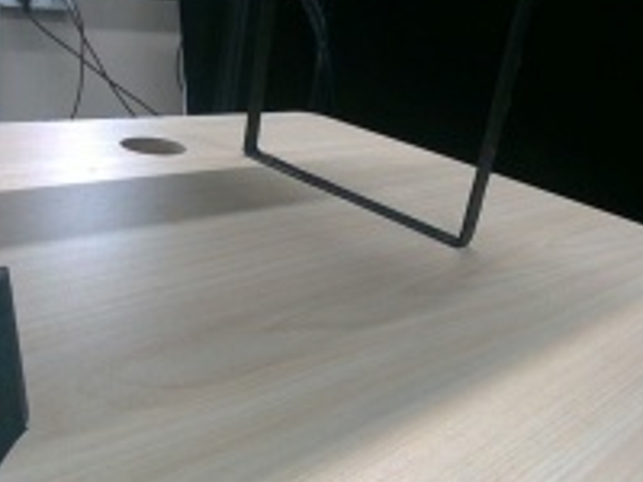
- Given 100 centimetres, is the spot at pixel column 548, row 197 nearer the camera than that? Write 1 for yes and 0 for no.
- 1
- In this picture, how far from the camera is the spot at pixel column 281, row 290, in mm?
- 318 millimetres.
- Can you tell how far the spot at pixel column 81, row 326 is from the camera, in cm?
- 25.6 centimetres.
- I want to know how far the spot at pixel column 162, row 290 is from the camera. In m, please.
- 0.296 metres.
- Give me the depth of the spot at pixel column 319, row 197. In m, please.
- 0.466 metres.
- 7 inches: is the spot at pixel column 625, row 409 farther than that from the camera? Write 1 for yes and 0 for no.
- 1
